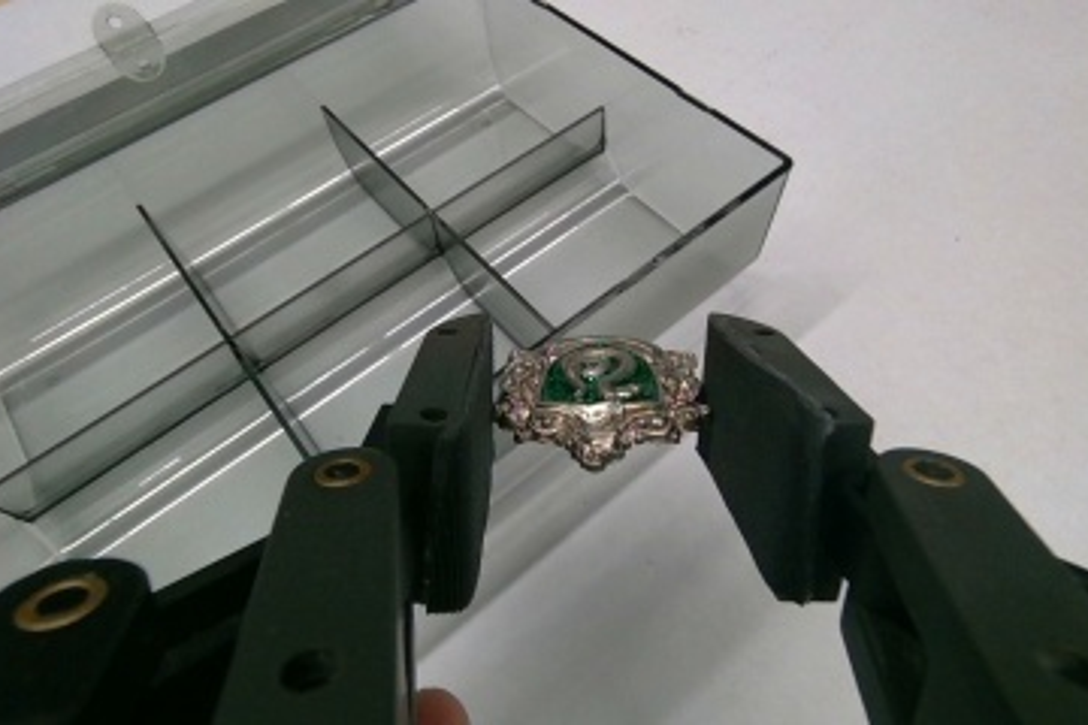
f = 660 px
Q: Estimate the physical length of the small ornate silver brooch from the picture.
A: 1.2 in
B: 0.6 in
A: A
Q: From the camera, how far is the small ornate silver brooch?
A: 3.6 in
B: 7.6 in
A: A
